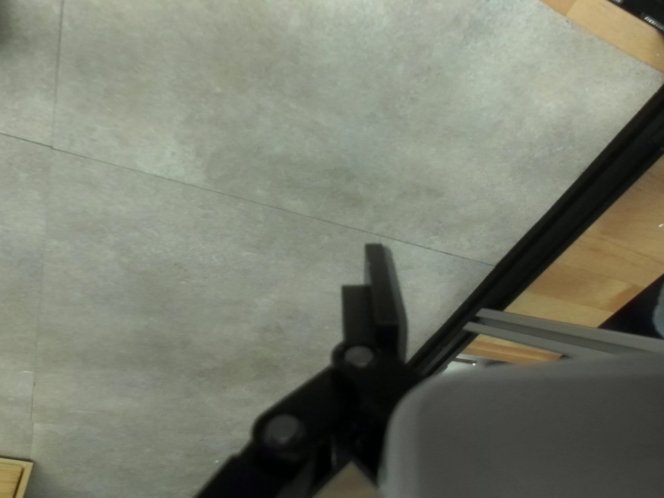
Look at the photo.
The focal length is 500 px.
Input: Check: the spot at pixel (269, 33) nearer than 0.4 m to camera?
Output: Yep.
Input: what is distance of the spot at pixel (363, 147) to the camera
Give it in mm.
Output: 292 mm.
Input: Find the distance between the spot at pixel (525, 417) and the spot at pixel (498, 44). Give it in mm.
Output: 232 mm.
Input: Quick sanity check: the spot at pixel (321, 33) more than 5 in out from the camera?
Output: Yep.
